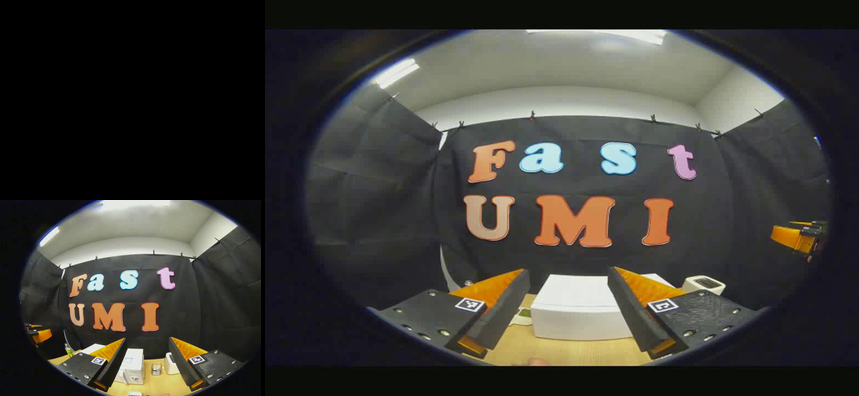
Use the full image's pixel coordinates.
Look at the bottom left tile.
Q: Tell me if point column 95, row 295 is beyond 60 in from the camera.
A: no
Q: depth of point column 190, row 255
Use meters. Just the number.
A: 1.344
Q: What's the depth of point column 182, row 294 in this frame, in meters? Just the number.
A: 0.738
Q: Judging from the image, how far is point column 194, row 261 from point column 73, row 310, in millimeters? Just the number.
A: 1659
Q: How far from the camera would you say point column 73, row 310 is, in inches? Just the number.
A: 34.3
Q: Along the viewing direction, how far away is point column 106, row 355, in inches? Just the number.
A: 3.7
